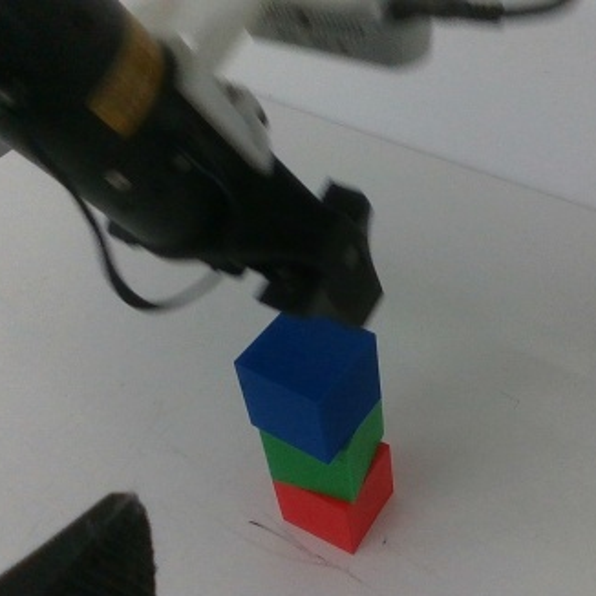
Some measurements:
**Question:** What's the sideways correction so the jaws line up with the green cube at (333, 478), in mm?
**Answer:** left 19

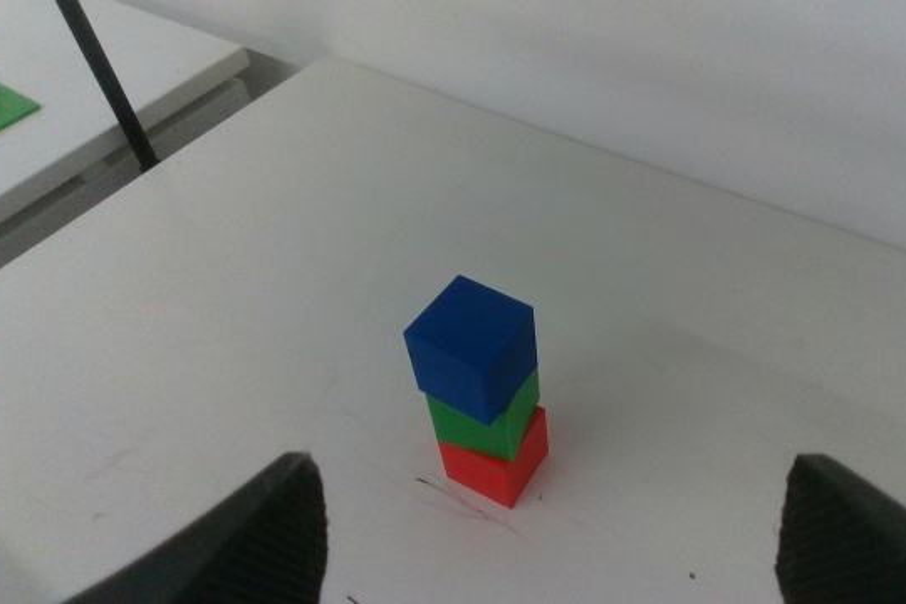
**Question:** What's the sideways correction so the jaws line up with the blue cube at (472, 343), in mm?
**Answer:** left 27

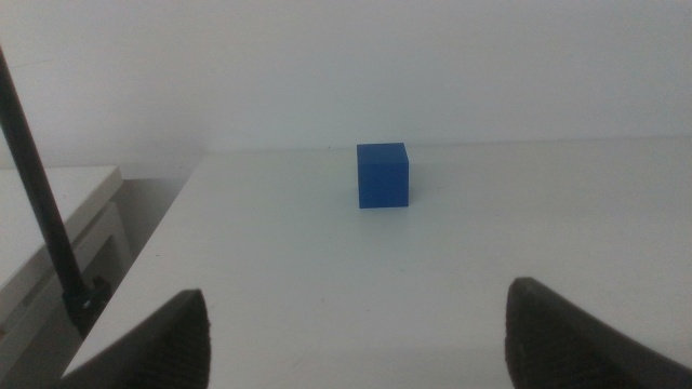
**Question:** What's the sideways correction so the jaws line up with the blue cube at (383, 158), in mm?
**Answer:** right 34

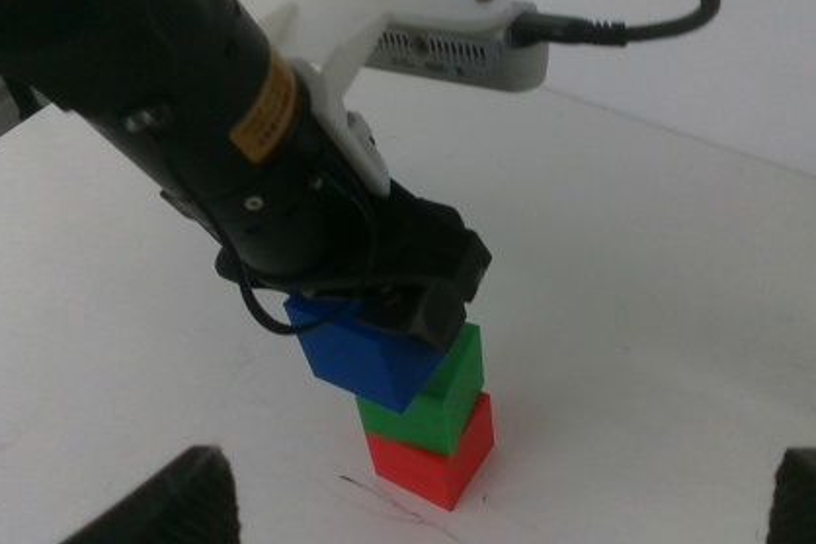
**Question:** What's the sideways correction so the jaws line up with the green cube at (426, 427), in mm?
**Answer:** left 21

